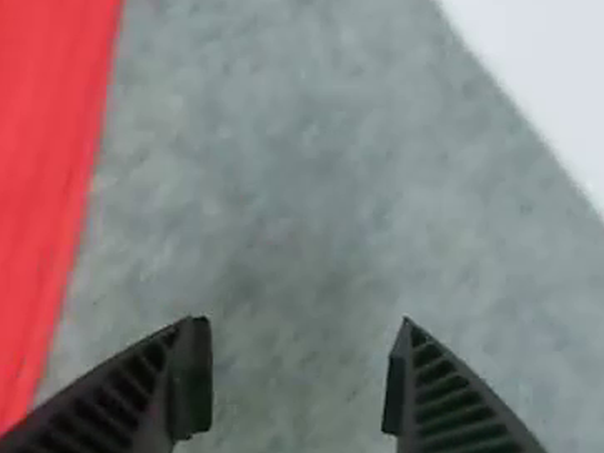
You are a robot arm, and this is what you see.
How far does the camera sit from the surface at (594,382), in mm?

Roughly 333 millimetres from the viewpoint.

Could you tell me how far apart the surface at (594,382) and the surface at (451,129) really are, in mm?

Estimated: 131 millimetres.

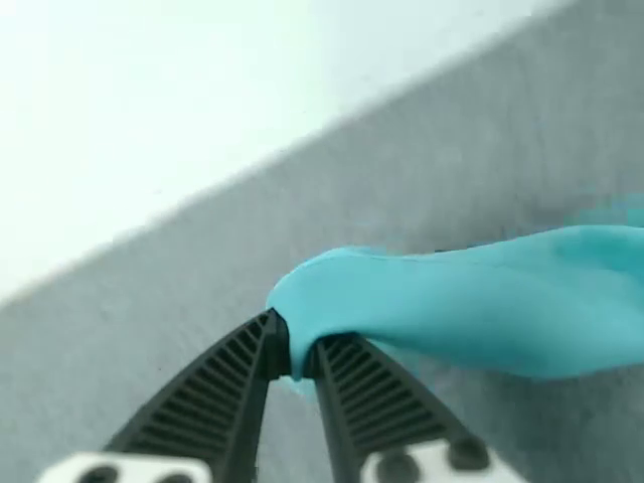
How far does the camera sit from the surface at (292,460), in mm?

Roughly 368 millimetres from the viewpoint.

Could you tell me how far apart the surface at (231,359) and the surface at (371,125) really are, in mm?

Estimated: 441 millimetres.

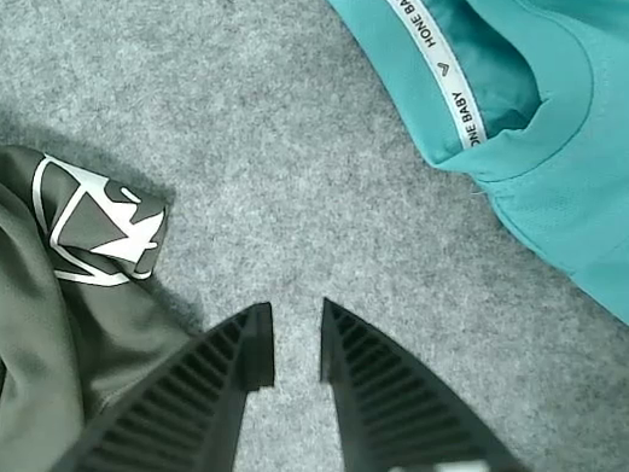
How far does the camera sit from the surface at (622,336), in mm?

Roughly 234 millimetres from the viewpoint.

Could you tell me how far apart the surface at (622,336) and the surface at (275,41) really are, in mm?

Estimated: 190 millimetres.

